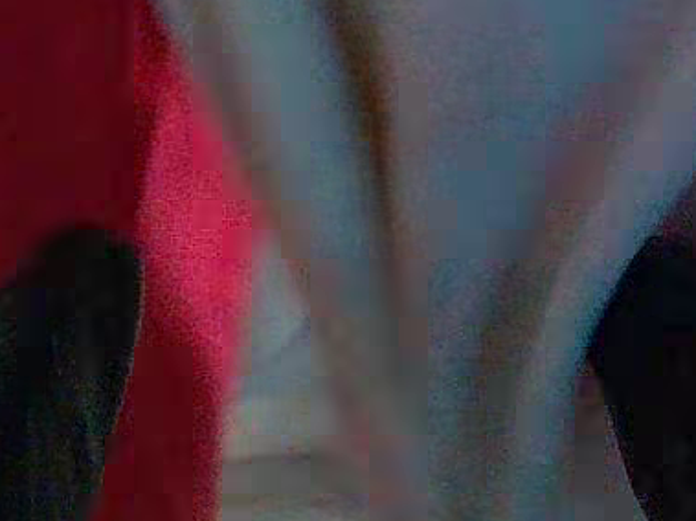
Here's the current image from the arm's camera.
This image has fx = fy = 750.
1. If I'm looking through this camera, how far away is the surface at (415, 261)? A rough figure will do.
9 centimeters
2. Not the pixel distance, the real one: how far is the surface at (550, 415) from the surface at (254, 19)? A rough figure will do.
6 centimeters
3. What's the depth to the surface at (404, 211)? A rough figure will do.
9 centimeters
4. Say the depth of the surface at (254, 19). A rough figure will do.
8 centimeters
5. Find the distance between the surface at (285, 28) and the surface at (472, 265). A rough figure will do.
3 centimeters
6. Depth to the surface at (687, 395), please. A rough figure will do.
7 centimeters
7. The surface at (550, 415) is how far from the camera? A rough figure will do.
9 centimeters
